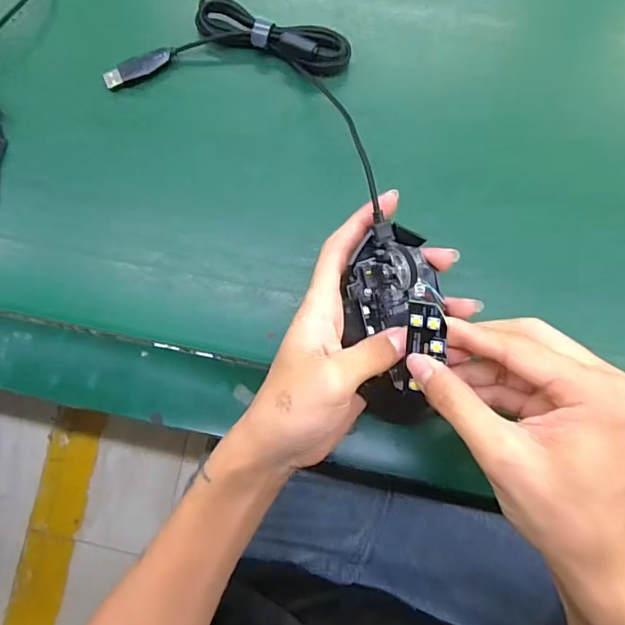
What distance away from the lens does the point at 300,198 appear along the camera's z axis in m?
0.351

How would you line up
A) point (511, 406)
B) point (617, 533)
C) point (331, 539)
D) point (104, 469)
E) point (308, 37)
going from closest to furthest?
point (617, 533)
point (511, 406)
point (308, 37)
point (331, 539)
point (104, 469)

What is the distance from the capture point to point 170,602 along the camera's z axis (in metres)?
0.281

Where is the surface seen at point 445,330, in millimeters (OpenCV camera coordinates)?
(68, 9, 261)

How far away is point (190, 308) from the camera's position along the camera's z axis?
13.03 inches

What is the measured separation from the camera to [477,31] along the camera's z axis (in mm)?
362

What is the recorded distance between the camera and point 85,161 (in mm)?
339

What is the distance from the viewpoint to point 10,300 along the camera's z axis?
0.334 m

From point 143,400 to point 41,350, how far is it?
0.084m

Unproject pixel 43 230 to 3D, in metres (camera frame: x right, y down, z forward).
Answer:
(-0.197, -0.060, 0.336)

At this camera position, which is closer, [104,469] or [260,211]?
[260,211]

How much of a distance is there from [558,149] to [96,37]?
34.6 cm

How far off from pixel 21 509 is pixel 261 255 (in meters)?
1.025

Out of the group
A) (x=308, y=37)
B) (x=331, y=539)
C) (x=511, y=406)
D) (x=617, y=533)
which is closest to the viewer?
(x=617, y=533)

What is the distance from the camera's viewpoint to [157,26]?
0.356m

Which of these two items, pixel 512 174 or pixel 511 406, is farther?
pixel 512 174

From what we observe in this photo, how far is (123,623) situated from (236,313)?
0.197 meters

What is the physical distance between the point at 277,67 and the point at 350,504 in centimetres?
39.4

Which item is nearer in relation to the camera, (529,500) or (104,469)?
(529,500)

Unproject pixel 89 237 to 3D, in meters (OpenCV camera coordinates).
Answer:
(-0.162, -0.055, 0.336)

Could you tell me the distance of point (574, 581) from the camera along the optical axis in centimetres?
22.7

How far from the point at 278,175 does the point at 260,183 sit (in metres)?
0.014

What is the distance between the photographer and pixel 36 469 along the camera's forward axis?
1.023 meters
